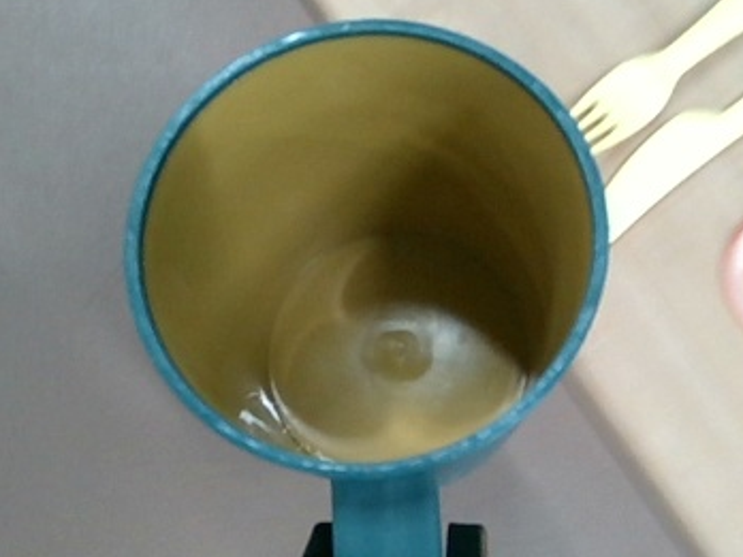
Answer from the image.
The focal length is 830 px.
the cup at pixel <368, 242> width estimate	6.3 centimeters
the cup at pixel <368, 242> distance from viewpoint	18.5 centimeters
